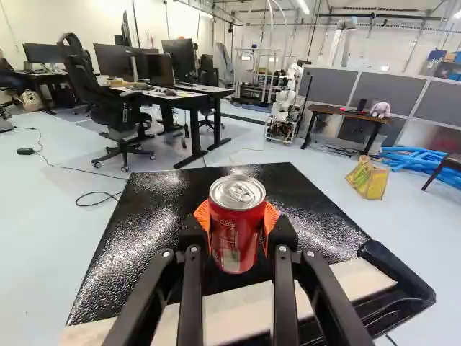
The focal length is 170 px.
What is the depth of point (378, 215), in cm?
160.5
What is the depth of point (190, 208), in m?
0.349
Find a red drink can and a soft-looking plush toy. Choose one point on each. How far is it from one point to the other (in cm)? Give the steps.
Red drink can: at (238, 196), depth ≈ 16.2 cm
Soft-looking plush toy: at (382, 108), depth ≈ 225.9 cm
Gap across the image ≈ 216.8 cm
Depth gap = 225.9 − 16.2 = 209.7 cm
Distance = √(gap across the image² + depth gap²) = √(216.8² + 209.7²) = 301.6 cm
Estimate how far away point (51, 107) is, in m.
3.843
